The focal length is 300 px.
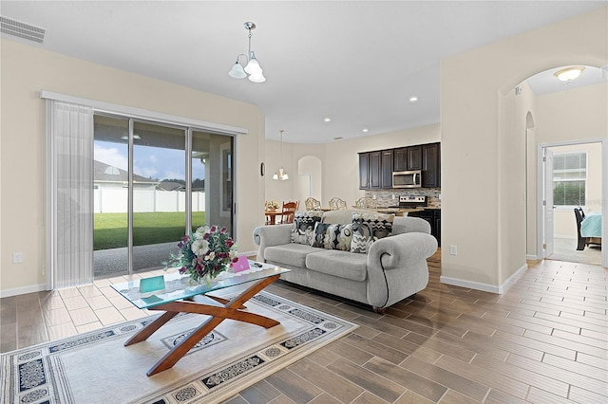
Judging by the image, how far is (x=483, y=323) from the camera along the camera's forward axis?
8.43 ft

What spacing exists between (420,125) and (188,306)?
702 centimetres

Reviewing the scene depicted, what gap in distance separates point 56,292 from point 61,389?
7.40ft

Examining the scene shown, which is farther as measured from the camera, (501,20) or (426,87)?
(426,87)

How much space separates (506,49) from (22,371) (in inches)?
198

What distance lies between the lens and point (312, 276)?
10.9 feet

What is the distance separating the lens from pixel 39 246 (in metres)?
3.48

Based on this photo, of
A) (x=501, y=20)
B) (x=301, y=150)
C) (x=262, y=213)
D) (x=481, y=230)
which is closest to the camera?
(x=501, y=20)

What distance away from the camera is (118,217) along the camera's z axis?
13.6 feet

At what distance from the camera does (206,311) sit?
2004 mm

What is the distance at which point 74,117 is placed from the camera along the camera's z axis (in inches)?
144

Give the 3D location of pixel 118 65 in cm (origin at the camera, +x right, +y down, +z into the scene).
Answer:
(-242, -178, 388)

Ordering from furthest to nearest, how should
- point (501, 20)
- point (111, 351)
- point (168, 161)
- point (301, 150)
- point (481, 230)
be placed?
point (301, 150) → point (168, 161) → point (481, 230) → point (501, 20) → point (111, 351)

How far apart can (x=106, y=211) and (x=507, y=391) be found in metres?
4.57

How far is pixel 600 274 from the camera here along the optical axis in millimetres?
4094

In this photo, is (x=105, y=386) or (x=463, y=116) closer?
(x=105, y=386)

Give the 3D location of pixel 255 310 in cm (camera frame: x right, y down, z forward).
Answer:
(-47, 104, 284)

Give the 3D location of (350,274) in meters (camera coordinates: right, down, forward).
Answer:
(0.44, 0.70, 2.87)

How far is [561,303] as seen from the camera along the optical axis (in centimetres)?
302

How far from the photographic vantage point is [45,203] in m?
3.49

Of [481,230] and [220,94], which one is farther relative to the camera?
[220,94]

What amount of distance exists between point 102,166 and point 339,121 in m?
4.83

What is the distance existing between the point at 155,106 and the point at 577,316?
551 cm
